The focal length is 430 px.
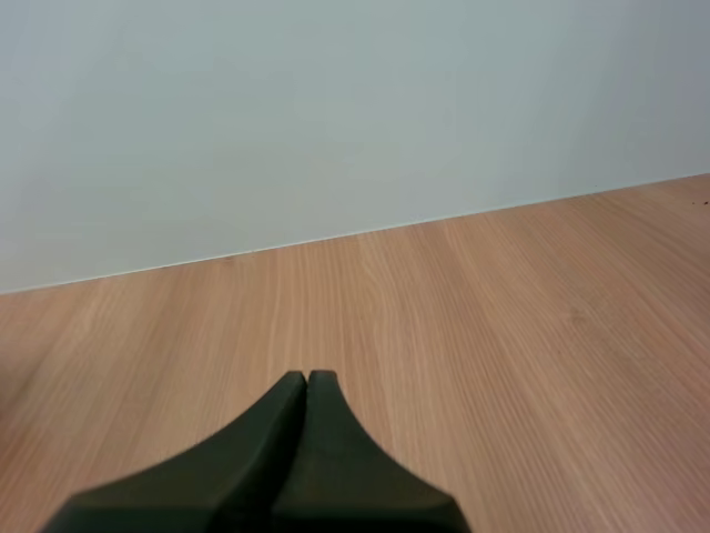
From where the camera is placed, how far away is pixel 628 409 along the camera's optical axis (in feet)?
0.782

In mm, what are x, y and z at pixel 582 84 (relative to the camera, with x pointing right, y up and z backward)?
(199, 164, -376)

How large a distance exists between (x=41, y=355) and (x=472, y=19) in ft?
1.456

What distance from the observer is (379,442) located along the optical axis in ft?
0.802

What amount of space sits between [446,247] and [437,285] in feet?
0.190

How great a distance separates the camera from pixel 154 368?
321 mm

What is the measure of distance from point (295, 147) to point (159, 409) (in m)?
0.238

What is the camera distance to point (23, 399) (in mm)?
313

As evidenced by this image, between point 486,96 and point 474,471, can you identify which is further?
point 486,96

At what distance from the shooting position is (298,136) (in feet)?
1.238

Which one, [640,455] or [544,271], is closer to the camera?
[640,455]

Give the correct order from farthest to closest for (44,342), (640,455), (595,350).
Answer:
1. (44,342)
2. (595,350)
3. (640,455)

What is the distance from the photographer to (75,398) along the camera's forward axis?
1.006 feet

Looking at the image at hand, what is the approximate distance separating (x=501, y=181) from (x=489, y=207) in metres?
0.028

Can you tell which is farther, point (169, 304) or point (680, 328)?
point (169, 304)

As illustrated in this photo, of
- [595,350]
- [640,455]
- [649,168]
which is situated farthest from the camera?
[649,168]

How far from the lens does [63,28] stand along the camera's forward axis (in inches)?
12.39

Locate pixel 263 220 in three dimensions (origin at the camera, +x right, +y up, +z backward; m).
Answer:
(-0.092, 0.049, -0.421)

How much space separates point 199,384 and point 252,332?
5.7 centimetres

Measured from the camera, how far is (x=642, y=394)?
0.244 m

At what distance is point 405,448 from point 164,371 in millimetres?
187

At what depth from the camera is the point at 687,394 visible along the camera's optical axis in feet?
0.789

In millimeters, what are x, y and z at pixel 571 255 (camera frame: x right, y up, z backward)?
(179, 13, -358)
